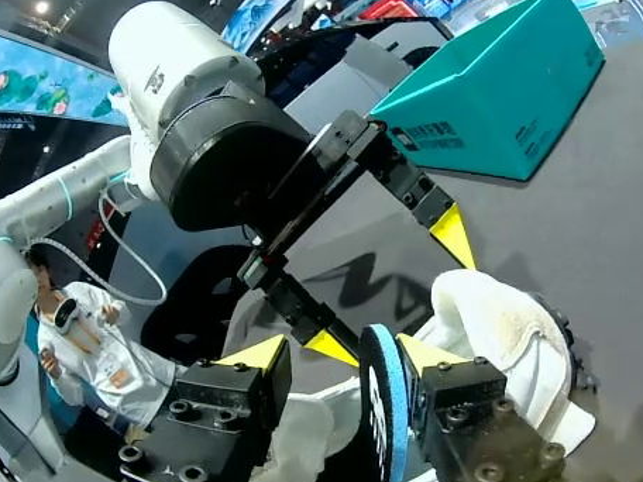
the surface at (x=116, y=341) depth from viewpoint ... 39.1 in.
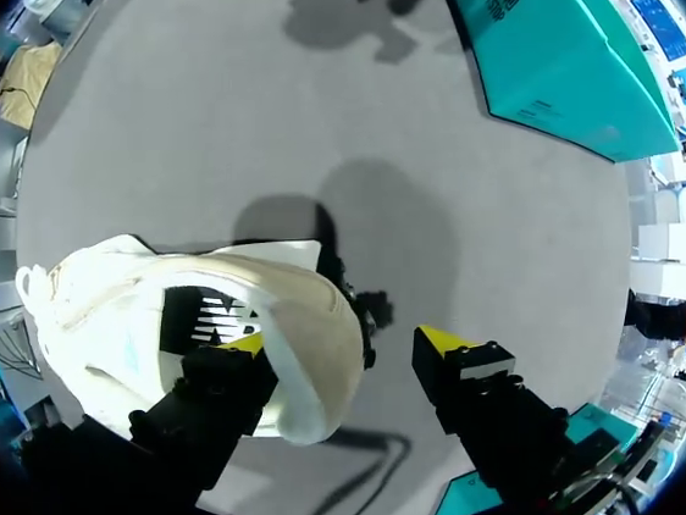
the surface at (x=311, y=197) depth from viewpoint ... 6.8 in.
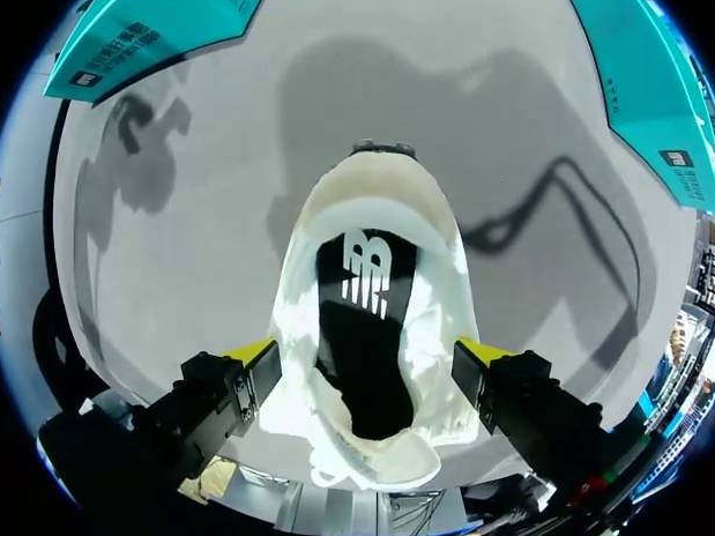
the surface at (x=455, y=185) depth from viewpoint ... 6.6 in.
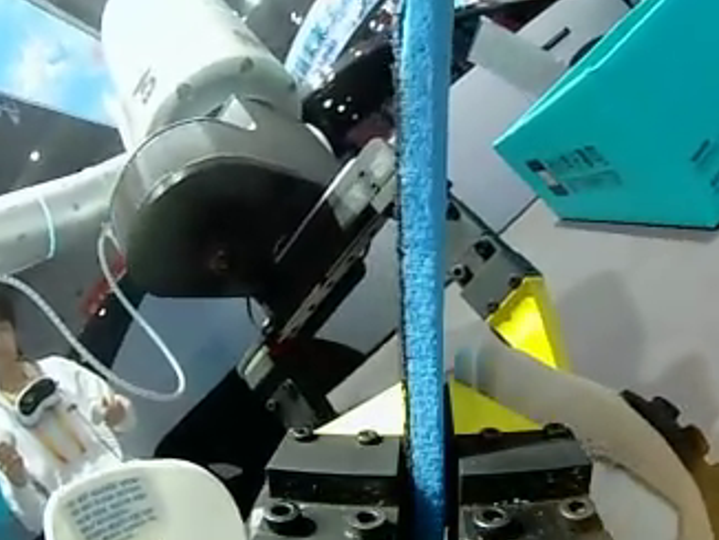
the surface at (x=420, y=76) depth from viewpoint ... 2.7 in.
